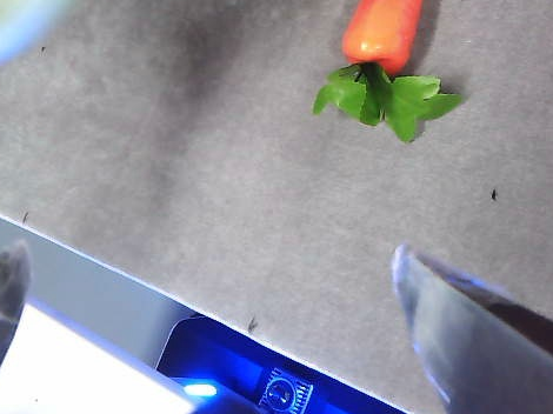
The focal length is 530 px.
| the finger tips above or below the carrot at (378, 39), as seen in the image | below |
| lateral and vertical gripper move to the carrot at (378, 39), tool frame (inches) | 4 right, 1 up |
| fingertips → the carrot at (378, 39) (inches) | 9 |
